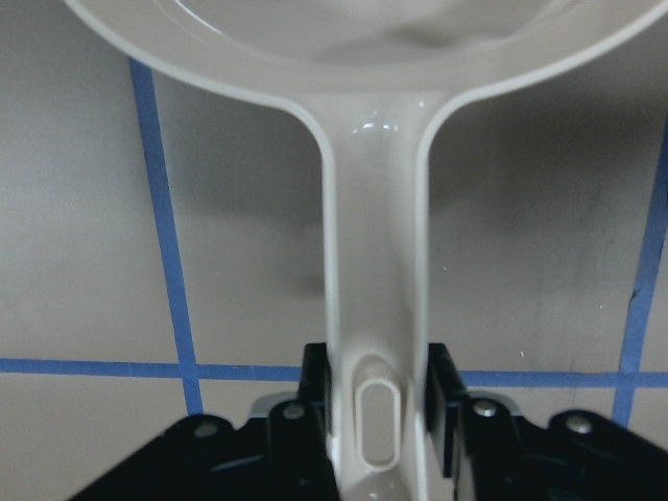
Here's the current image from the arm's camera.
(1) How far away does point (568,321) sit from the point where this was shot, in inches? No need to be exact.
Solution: 10
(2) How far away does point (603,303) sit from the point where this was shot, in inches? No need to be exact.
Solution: 10
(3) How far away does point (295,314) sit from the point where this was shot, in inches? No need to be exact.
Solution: 10
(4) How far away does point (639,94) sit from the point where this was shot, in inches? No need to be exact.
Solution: 8
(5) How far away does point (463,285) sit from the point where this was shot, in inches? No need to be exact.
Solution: 10
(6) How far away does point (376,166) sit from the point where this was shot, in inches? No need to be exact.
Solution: 6
